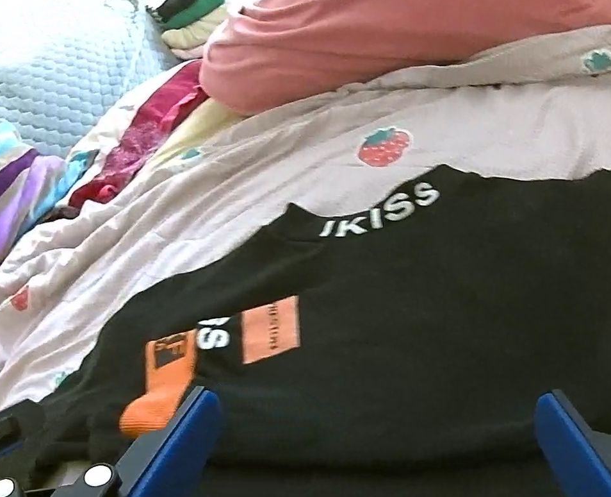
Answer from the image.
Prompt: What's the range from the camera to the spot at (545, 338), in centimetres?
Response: I'd estimate 16.2 centimetres.

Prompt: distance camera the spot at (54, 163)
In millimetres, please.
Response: It's 763 millimetres away.

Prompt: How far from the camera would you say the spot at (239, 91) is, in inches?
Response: Somewhere near 22.9 inches.

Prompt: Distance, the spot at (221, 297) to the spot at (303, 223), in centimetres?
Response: Straight line: 8.9 centimetres.

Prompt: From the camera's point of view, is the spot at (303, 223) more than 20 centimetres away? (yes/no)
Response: yes

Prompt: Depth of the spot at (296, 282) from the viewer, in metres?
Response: It's about 0.278 metres away.

